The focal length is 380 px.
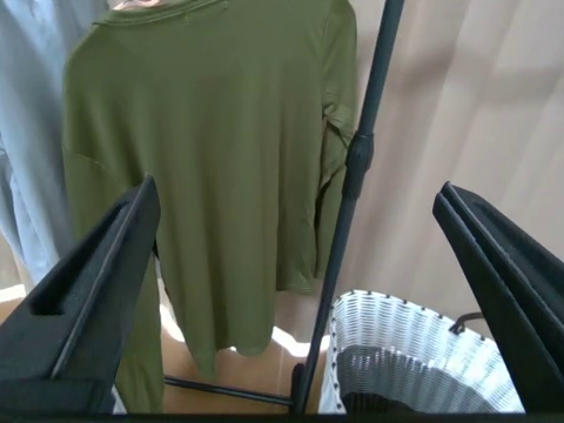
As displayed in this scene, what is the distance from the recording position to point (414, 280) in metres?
0.980

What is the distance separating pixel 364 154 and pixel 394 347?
46.5 cm

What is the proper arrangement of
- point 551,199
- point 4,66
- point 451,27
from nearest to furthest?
1. point 4,66
2. point 451,27
3. point 551,199

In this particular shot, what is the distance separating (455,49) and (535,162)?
1.014ft

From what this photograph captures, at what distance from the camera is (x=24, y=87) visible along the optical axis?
41.6 cm

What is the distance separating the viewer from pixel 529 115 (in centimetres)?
72.1

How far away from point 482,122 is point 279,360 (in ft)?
2.536

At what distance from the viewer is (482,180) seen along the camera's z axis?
0.809 metres

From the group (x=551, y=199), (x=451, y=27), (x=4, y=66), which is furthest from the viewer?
(x=551, y=199)

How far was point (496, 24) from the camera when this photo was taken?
0.625 m

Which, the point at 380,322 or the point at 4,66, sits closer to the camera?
the point at 4,66

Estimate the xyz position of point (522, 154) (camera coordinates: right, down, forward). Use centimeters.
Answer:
(47.6, -11.3, 77.2)

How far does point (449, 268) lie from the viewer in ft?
3.133

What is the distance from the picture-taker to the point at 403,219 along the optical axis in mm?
864

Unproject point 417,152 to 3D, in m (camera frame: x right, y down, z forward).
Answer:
(0.267, -0.117, 0.766)

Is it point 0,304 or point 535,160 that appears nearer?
point 535,160

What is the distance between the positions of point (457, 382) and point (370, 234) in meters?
0.339

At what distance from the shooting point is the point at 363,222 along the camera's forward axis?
2.852 ft

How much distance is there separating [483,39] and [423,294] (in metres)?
0.625

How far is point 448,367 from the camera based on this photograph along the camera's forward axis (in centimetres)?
72.9

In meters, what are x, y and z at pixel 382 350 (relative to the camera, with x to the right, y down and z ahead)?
(0.208, 0.289, 0.802)

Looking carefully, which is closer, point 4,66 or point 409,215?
point 4,66
